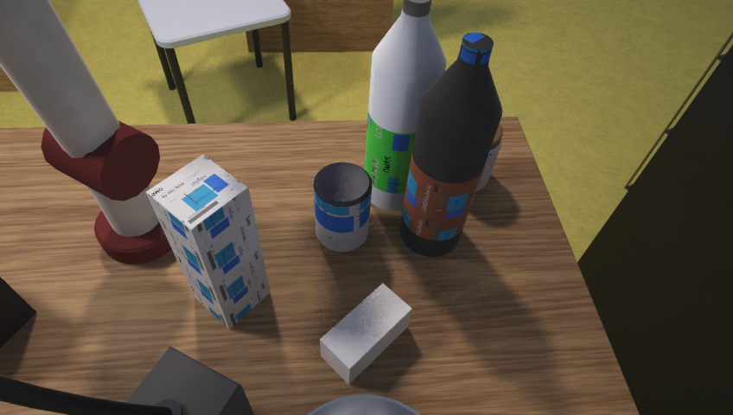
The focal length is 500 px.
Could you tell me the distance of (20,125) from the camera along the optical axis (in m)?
1.888

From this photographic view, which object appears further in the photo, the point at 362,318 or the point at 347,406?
the point at 362,318

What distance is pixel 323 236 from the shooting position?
0.668m

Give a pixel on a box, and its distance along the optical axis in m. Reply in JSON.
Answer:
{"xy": [213, 238], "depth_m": 0.479}

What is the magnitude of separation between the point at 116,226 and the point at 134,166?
114 millimetres

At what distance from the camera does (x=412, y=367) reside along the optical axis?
59.1cm

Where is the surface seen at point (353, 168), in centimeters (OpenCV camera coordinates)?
(-1.7, -5.1, 63.8)

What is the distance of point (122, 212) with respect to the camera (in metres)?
0.606

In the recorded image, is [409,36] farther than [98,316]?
No

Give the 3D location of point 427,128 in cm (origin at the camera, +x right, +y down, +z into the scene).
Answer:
(6.5, -8.4, 53.0)

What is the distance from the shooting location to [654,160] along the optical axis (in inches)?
40.05

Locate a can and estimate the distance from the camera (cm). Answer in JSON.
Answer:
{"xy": [342, 206], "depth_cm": 60.3}

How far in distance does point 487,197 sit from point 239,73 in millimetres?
1668

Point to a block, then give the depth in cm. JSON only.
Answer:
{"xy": [365, 333], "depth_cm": 56.2}

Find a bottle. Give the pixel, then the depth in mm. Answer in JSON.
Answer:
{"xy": [399, 99], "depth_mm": 577}

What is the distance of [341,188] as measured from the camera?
24.21 inches

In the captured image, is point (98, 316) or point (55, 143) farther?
point (98, 316)

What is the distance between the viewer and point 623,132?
6.677 ft

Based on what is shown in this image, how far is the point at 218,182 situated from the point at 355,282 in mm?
252

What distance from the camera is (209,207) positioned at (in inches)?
18.24

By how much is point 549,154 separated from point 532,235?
1324 mm
